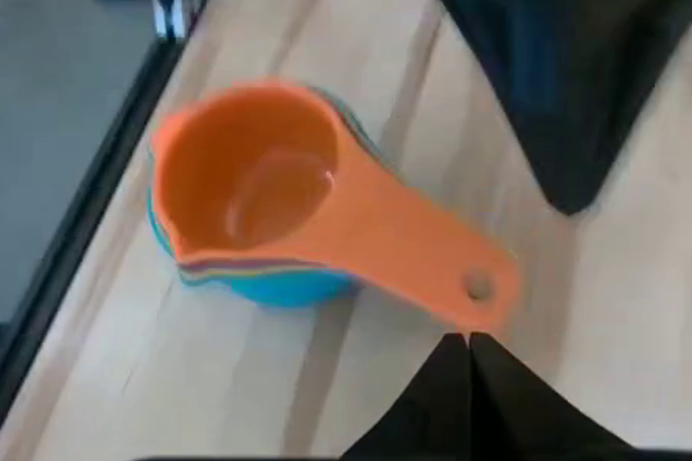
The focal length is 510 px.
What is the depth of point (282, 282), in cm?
19.1
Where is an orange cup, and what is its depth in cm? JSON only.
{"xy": [276, 197], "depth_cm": 20.0}
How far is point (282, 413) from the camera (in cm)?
21.0
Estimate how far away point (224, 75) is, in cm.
28.1
